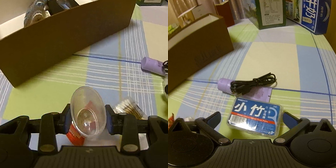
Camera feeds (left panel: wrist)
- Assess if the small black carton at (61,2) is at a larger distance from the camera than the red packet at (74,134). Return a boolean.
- true
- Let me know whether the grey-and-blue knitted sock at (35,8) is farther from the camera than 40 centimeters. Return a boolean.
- false
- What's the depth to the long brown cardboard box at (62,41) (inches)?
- around 10.2 inches
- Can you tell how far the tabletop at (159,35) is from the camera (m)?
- around 0.364 meters
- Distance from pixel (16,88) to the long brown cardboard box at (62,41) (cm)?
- around 13.2 centimeters
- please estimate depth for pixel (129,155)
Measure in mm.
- around 59 millimeters
